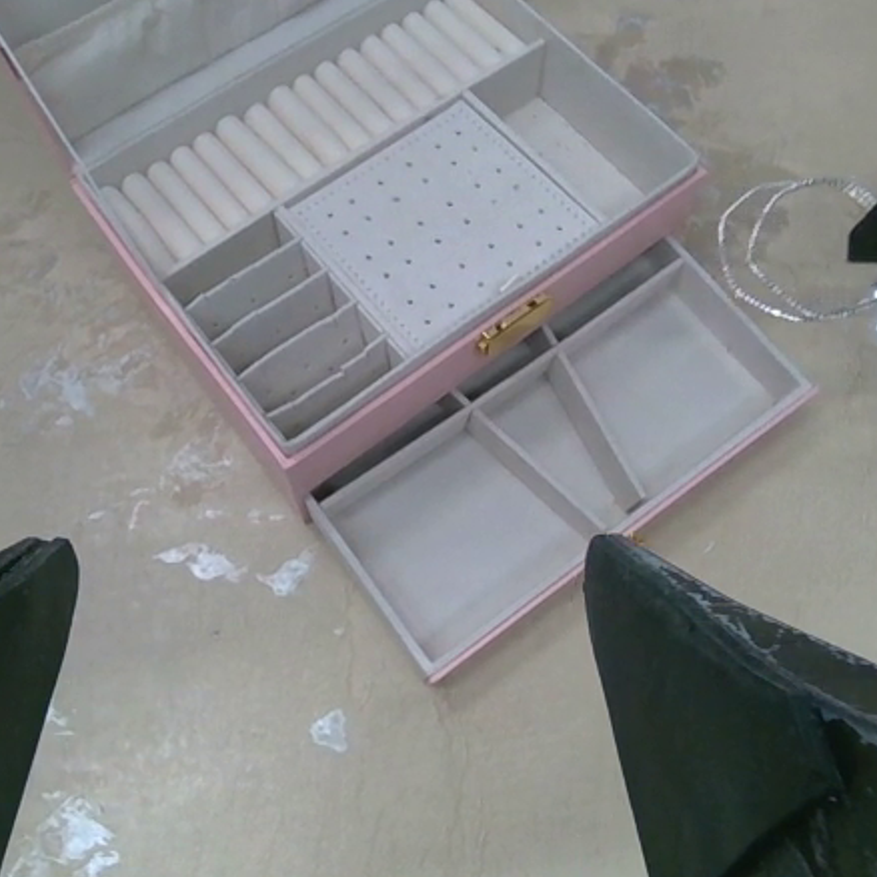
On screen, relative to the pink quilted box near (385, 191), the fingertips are lower.
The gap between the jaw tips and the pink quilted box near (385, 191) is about 26.5 centimetres.
